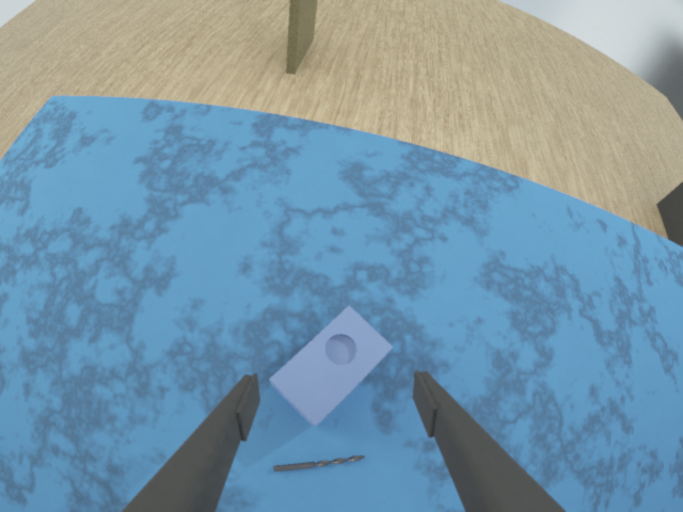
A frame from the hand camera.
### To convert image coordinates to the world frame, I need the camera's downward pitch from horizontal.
approximately 62°

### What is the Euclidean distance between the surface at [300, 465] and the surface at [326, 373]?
approximately 62 millimetres

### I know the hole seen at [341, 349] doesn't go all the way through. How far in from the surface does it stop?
approximately 3 millimetres

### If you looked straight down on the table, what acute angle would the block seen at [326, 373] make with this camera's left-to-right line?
approximately 46°

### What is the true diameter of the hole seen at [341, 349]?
approximately 17 millimetres

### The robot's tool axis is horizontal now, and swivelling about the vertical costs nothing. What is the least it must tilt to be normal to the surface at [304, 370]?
approximately 90°

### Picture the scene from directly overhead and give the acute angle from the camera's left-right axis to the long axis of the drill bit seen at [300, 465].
approximately 8°

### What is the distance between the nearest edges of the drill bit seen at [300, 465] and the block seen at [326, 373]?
approximately 22 millimetres

